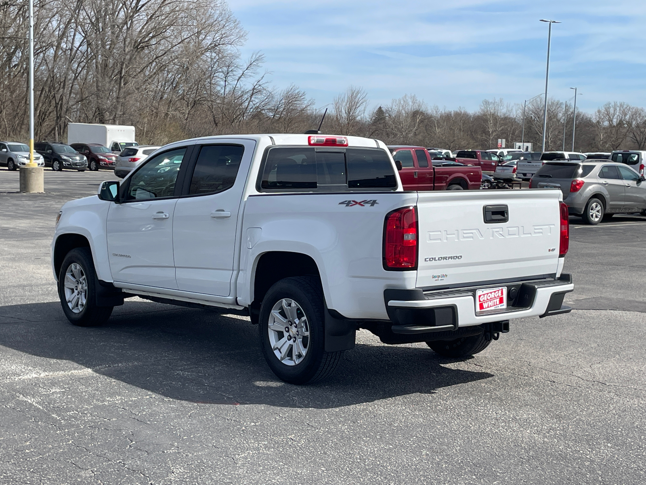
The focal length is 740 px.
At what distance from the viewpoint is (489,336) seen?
19.2 feet

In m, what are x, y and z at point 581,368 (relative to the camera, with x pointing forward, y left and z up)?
(6.28, -2.21, -1.08)

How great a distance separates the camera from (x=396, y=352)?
22.4 ft

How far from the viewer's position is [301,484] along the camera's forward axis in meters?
3.80

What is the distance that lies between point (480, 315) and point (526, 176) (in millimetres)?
26936

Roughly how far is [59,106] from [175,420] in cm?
6926

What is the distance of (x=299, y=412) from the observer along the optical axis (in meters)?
4.98

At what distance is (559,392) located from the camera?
5.57 m

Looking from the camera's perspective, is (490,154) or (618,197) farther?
(490,154)

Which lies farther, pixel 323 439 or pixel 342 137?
pixel 342 137

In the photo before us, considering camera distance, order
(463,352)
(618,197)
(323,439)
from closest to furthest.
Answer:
(323,439), (463,352), (618,197)

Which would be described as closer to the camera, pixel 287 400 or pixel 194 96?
pixel 287 400

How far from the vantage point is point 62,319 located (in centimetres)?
800

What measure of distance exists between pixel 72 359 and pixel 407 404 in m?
2.94

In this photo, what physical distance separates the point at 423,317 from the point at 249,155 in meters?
2.17

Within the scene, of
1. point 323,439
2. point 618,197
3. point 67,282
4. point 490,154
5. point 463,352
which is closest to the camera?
point 323,439

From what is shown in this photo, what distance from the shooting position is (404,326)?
4992mm

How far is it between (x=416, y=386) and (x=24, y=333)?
3938 millimetres

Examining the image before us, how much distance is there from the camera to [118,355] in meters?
6.45

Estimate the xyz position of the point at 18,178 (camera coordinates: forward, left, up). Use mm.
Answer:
(37125, 15353, 3205)

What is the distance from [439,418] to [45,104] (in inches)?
2804

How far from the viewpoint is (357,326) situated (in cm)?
545

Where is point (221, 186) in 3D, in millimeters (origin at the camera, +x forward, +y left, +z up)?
(6285, 863, 481)
